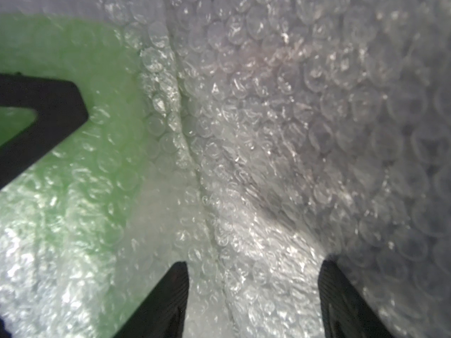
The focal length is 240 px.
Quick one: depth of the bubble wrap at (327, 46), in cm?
Approximately 7.2 centimetres.
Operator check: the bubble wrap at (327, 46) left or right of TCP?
Right.
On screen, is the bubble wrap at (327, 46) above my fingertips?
Yes.
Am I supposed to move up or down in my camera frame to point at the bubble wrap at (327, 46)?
Up.
